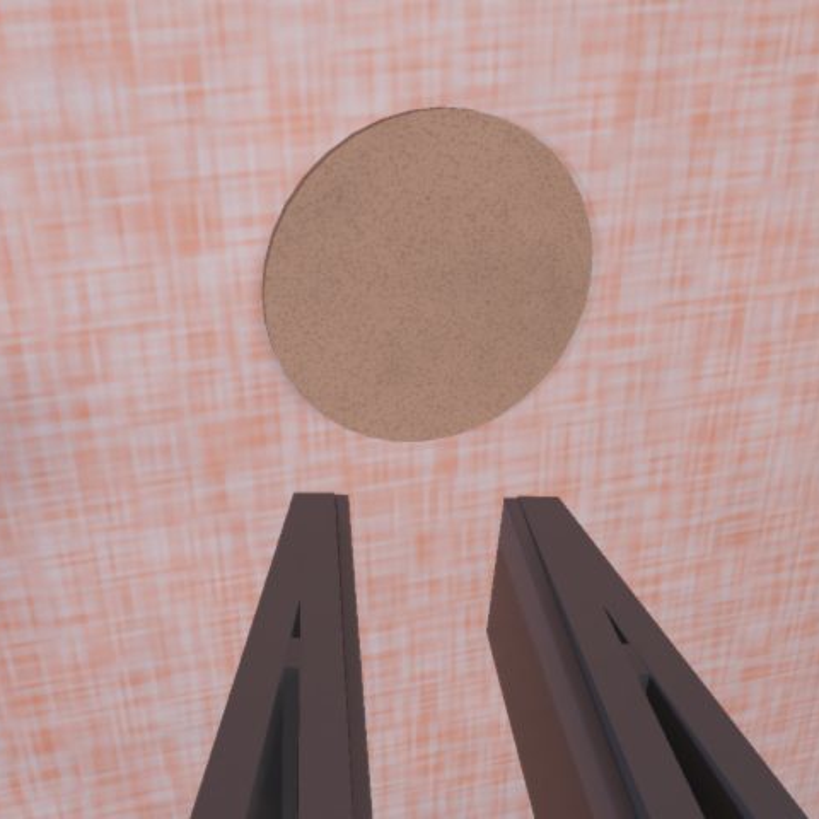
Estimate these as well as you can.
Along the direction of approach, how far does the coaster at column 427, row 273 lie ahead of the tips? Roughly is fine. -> ~17 cm.
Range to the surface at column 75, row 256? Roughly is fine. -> ~24 cm.
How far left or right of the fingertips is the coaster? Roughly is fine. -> 2 cm right.
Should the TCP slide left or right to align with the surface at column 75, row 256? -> Left.
